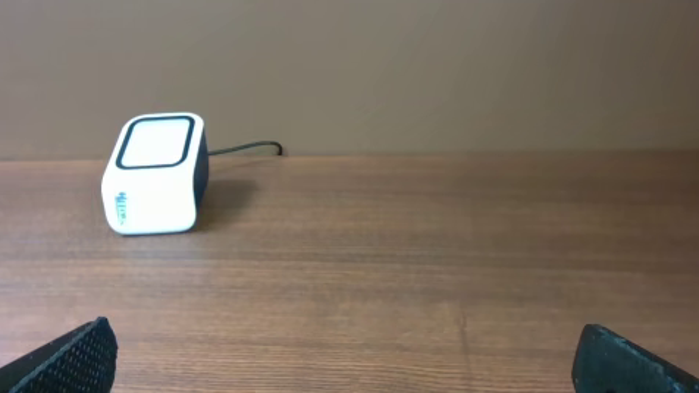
1. Which is nearer to us in this shot, the surface at (x=477, y=324) or the surface at (x=442, y=247)?
Should be the surface at (x=477, y=324).
2. Guess how far the surface at (x=554, y=164) is from the lens. Answer in millimetres. A rough figure will do.
584 mm from the camera.
3. What distance is there between the surface at (x=548, y=370) and the surface at (x=442, y=247)? Answer in millimetres. A rough figure will do.
Close to 149 mm.
